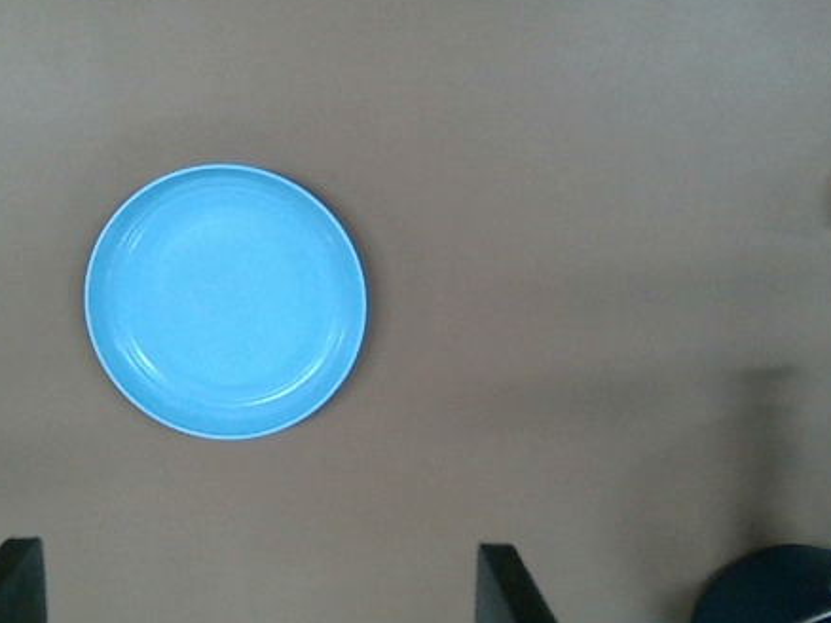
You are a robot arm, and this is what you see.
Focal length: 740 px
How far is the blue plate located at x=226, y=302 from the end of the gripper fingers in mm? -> That's about 384 millimetres.
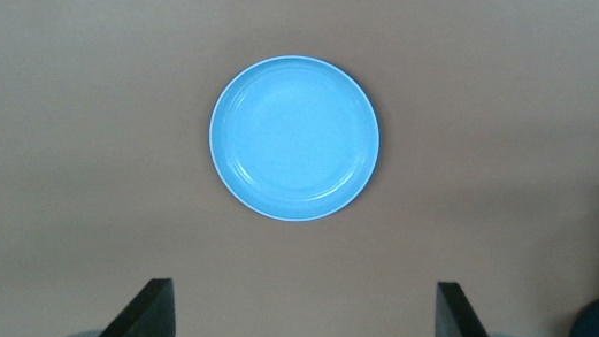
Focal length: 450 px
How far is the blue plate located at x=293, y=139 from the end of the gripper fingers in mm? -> That's about 386 millimetres.
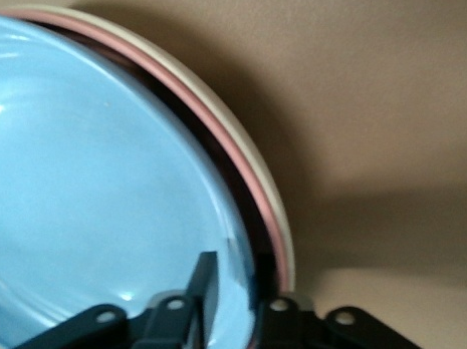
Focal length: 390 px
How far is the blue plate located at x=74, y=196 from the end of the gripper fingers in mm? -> That's about 87 millimetres.
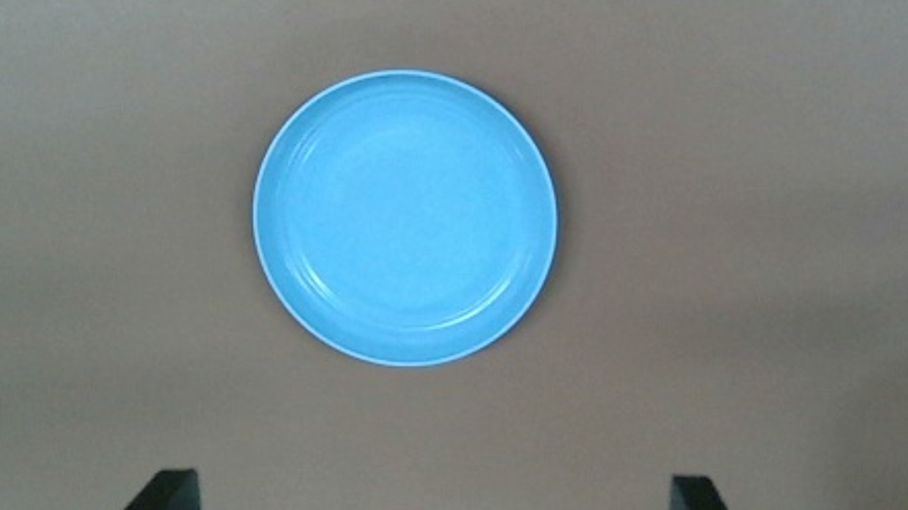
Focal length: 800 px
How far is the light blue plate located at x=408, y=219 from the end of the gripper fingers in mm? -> That's about 385 millimetres.
